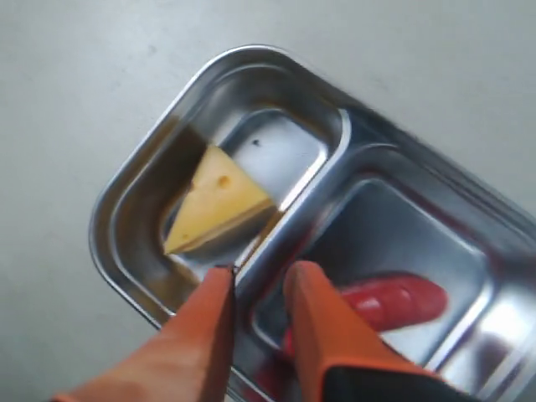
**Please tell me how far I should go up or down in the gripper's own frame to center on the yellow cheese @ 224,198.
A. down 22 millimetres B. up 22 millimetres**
A.

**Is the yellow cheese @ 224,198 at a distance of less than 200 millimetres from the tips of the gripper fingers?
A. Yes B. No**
A.

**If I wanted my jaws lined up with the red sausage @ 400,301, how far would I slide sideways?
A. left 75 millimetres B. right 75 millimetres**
B.

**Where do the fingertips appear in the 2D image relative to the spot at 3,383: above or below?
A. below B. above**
B.

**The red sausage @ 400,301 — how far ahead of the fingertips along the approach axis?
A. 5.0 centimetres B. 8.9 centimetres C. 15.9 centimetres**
B.

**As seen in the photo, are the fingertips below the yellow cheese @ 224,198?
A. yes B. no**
A.

